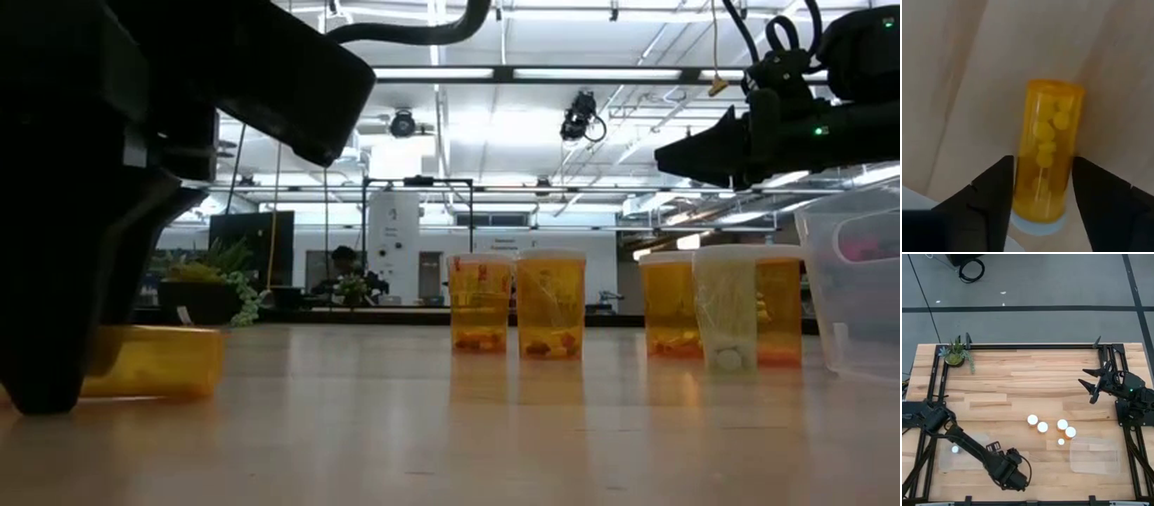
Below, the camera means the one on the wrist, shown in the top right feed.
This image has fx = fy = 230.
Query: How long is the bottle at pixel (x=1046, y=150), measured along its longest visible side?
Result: I'd say 67 millimetres.
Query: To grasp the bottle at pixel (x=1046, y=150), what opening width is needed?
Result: I'd put it at 23 millimetres.
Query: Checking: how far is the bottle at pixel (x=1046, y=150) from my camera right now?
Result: Approximately 90 millimetres.
